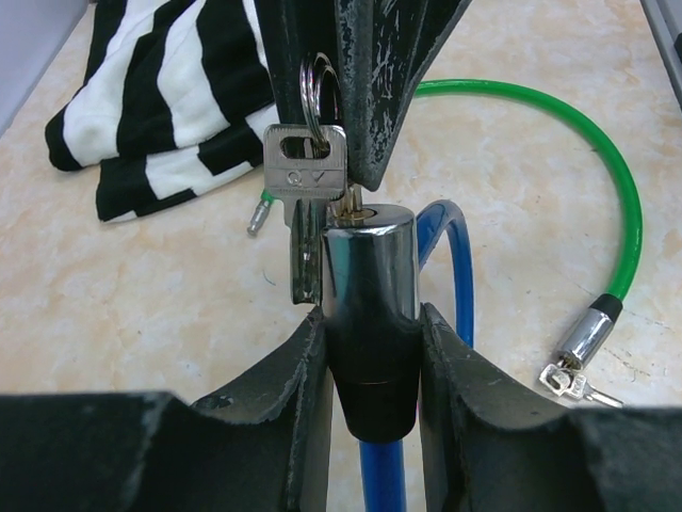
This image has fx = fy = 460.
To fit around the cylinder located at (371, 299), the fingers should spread 2.3cm.
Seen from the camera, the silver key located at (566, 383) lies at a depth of 30.5cm.
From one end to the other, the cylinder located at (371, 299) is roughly 6.0cm.
